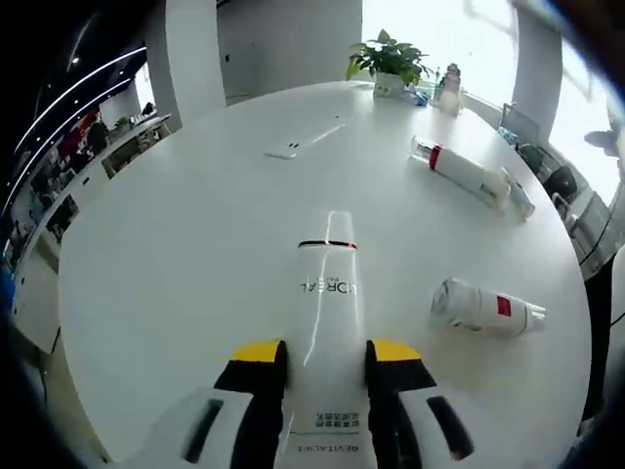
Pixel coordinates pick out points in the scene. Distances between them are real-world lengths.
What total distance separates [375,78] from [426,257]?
102.1cm

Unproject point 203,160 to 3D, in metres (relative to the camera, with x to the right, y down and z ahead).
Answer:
(-0.217, -0.159, 0.309)

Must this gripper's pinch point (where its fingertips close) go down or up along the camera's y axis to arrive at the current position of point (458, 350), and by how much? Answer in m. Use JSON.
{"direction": "down", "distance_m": 0.025}

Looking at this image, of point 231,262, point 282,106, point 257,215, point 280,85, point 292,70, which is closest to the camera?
point 231,262

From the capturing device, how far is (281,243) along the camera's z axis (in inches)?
7.10

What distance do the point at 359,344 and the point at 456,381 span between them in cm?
8.6

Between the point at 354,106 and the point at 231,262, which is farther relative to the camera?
the point at 354,106

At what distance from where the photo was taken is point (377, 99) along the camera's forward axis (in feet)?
2.20

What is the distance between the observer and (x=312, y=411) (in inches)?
3.01

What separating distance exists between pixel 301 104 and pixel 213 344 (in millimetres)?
710

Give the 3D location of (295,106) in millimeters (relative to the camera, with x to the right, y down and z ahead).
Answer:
(-85, -453, 547)

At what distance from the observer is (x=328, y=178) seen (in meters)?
0.25

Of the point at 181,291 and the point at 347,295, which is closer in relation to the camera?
the point at 347,295

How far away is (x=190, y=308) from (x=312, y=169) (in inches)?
8.58

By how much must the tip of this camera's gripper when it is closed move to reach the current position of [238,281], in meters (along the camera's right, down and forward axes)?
(-0.064, -0.023, 0.031)

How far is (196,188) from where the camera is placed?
0.25 m

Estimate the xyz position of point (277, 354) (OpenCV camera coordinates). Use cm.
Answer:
(-2.2, 5.3, 9.1)

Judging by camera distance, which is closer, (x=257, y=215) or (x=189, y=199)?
(x=257, y=215)

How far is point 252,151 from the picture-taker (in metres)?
0.31

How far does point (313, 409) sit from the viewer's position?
7.7 centimetres

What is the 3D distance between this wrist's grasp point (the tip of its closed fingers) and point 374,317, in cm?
4.1

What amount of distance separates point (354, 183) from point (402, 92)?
836 millimetres

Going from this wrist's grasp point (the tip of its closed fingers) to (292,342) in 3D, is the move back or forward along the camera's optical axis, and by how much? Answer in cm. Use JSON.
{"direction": "back", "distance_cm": 2.0}

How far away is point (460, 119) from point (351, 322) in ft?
3.26

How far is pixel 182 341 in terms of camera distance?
12.0 cm

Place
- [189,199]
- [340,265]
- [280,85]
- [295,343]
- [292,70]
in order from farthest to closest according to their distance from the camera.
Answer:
[280,85] → [292,70] → [189,199] → [340,265] → [295,343]

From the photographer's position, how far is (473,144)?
401 mm
